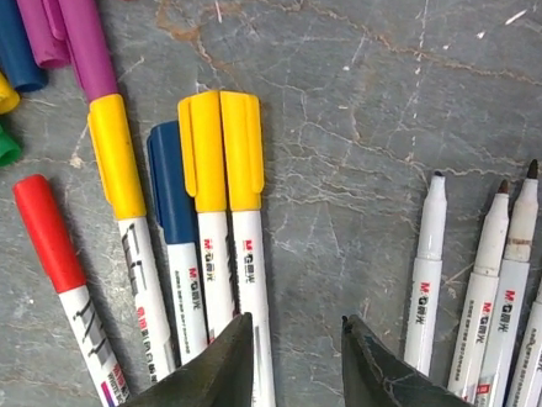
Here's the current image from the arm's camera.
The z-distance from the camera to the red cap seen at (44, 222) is 16.7 cm.
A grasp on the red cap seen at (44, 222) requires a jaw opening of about 1.2 cm.
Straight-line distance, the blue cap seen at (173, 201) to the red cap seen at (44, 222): 4.6 cm.
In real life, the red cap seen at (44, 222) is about 4.1 cm long.
